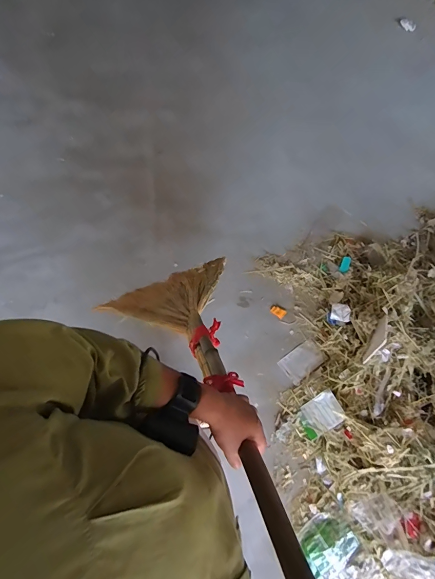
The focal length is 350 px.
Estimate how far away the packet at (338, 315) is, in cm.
131.7
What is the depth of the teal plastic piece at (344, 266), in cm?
142.9
